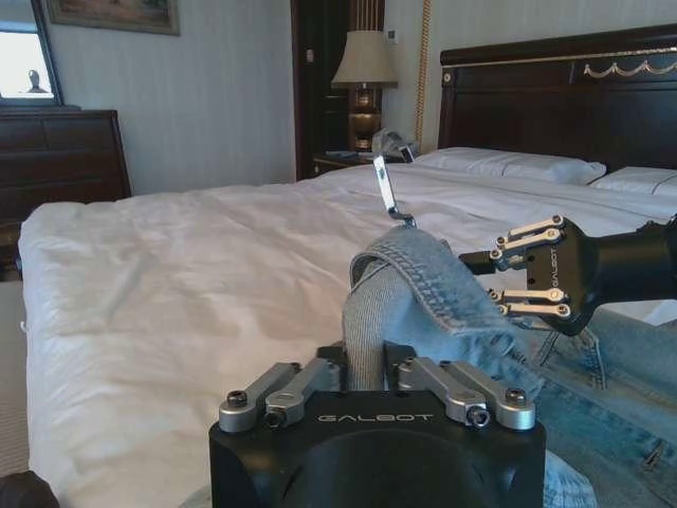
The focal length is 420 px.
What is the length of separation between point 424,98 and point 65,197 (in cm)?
226.0

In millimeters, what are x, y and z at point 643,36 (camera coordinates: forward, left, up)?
(1635, -1197, 877)

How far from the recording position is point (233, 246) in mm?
919

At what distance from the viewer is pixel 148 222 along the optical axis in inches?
44.21

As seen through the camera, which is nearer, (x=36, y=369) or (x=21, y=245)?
(x=36, y=369)

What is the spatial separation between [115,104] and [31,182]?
867mm

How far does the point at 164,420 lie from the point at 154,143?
315.3cm

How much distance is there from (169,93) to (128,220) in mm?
2377

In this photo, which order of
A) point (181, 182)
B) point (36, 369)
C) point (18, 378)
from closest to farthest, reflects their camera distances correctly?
point (36, 369) → point (18, 378) → point (181, 182)

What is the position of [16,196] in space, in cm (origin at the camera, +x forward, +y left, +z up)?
(234.9, 184.1, 35.5)

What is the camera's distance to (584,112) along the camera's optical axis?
186.5 cm

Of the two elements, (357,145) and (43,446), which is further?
(357,145)

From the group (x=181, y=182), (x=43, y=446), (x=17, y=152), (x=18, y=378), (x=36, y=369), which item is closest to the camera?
(x=43, y=446)

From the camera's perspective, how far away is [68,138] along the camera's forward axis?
2422mm

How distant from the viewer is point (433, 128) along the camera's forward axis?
2559 millimetres

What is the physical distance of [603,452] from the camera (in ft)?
1.245

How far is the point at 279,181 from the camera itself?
3.856 m

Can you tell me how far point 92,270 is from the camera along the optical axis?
800mm

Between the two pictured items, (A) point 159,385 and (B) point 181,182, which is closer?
(A) point 159,385

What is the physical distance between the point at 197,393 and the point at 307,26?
141.48 inches

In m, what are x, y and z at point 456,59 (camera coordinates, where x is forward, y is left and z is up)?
(2.295, -0.642, 1.101)

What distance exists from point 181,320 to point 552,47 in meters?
2.057

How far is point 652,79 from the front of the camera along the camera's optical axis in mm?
1649
